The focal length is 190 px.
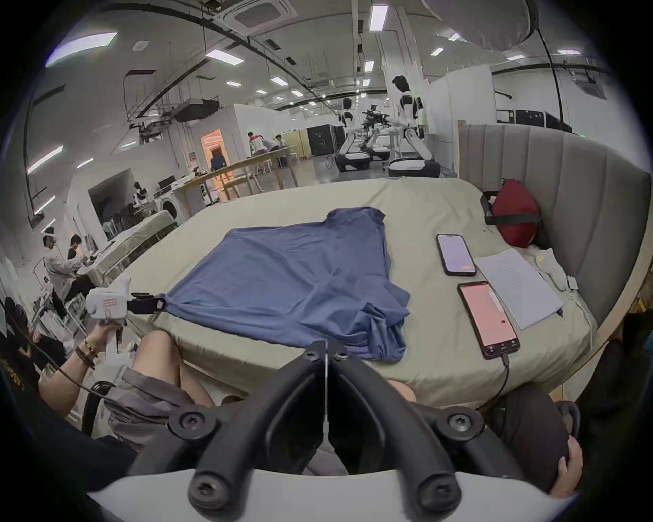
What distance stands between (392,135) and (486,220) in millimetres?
4239

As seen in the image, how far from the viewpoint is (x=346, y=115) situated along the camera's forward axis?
9.796ft

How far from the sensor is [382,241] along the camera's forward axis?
0.48 metres

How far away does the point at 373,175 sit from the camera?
3.18m

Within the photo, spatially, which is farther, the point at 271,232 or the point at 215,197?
the point at 215,197

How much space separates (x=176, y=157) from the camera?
17.882 ft

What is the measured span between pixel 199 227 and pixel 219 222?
0.17 m

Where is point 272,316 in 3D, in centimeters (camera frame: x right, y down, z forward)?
(-10.0, 10.2, 34.0)

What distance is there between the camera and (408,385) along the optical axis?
219 mm

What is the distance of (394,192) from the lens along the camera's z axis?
0.84 meters

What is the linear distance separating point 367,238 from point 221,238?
60.8 centimetres

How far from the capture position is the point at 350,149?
3.65 meters

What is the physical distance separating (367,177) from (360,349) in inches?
130.28

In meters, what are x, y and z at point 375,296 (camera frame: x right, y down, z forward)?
(0.088, 0.063, 0.338)

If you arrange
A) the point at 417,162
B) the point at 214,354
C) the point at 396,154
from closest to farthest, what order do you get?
the point at 214,354
the point at 417,162
the point at 396,154

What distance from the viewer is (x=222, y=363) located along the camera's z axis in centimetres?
30.5

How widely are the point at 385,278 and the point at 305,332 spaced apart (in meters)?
0.19

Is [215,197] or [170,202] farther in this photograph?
[215,197]

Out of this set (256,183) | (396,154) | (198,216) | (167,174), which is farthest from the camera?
(167,174)

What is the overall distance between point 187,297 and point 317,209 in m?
0.59

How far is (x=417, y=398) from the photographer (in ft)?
0.72

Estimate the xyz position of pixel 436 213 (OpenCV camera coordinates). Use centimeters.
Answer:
(38.0, -16.5, 58.9)

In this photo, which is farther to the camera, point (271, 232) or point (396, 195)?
point (396, 195)
